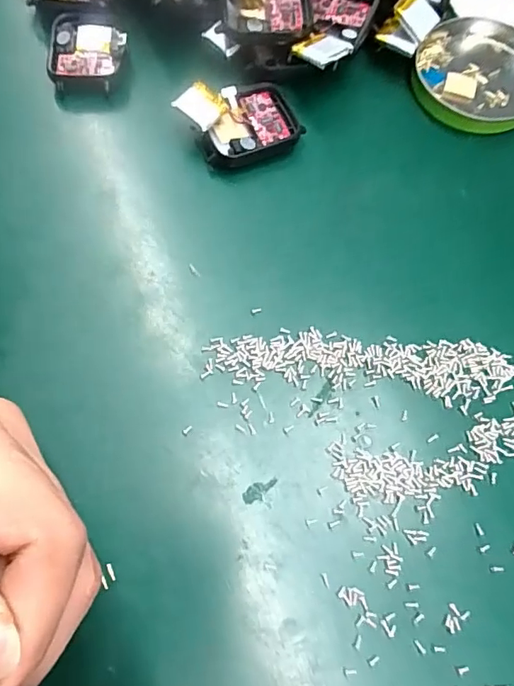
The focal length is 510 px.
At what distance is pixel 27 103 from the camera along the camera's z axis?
9.88 inches

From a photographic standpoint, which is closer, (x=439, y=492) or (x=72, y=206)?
(x=439, y=492)

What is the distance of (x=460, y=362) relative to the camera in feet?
0.72

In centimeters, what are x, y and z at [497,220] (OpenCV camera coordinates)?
(11.1, -5.6, 25.3)

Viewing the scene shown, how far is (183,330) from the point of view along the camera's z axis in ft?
0.70

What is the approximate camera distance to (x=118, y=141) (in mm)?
248

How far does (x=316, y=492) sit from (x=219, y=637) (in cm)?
6.2

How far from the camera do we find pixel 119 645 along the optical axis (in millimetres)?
169

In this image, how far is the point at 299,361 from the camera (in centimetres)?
21.3

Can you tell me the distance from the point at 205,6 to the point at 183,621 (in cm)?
27.4

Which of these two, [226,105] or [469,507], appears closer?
[469,507]

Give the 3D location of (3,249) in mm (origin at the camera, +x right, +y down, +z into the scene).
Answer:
(-114, -41, 221)

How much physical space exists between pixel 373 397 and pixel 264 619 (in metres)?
0.10

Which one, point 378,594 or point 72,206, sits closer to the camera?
point 378,594

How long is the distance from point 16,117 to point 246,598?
0.24 metres

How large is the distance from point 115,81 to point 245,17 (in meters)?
0.07

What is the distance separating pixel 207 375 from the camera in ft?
0.68

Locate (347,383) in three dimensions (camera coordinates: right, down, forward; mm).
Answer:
(37, 17, 212)

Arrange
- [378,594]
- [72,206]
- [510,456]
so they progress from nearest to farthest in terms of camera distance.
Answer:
[378,594] → [510,456] → [72,206]

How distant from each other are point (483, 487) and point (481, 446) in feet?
0.05

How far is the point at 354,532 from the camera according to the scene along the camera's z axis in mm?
190

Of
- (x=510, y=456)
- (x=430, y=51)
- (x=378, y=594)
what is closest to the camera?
(x=378, y=594)

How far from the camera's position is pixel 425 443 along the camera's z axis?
0.20 metres
